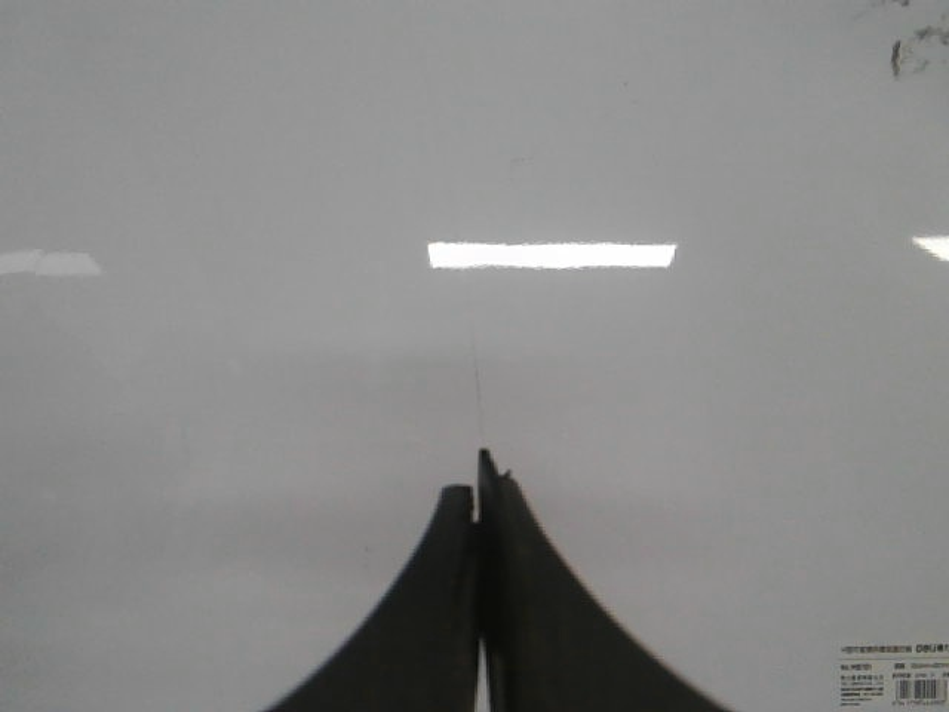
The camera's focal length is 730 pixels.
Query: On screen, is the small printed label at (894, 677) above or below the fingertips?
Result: The small printed label at (894, 677) appears below the fingertips in the picture.
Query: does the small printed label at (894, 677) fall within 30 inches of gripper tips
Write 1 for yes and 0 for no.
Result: 1
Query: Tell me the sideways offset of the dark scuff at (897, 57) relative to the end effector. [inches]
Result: Laterally, the dark scuff at (897, 57) lies away from the gripper tips by 6.8 inches to the right.
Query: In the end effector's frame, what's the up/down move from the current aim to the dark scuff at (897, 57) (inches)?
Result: The up/down move of the end effector in its own frame that lines it up with the dark scuff at (897, 57) is 2.9 inches up.
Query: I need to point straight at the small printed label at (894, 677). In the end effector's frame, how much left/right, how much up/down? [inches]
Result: The sideways and vertical offset from the gripper's axis to the small printed label at (894, 677) is 6.9 inches to the right and 6.8 inches down.
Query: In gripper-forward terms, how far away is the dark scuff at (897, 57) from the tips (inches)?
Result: The approach-axis offset between the TCP and the dark scuff at (897, 57) is 9.0 inches.
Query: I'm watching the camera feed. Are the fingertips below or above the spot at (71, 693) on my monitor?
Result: In the image, the fingertips are above the spot at (71, 693).
